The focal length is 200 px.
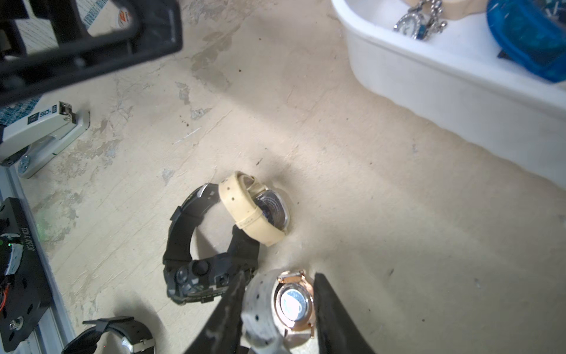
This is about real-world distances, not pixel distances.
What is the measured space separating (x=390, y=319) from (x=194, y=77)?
0.28 meters

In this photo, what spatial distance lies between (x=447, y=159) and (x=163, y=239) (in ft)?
0.81

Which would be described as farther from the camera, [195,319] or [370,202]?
[195,319]

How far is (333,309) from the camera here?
0.07 meters

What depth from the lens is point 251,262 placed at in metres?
0.14

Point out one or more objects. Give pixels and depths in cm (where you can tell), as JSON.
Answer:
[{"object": "rose-gold watch", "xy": [294, 303]}, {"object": "storage box", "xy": [429, 85], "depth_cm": 10.5}]

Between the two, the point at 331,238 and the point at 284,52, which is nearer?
the point at 331,238

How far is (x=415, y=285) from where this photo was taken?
12.4 centimetres

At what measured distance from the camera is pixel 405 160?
14.2 centimetres

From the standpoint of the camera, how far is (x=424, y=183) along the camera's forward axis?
135mm

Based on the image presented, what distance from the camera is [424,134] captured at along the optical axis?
0.14 meters

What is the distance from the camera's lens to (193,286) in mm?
115

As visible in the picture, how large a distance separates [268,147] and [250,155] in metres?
0.02

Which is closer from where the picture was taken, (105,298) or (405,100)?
(405,100)

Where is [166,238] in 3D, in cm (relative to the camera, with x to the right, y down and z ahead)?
(-11.1, 5.8, 19.5)

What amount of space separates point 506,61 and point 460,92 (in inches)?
3.34

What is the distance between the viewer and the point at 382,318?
0.12m

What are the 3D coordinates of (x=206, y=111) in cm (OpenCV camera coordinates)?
(-7.9, -6.5, 21.7)
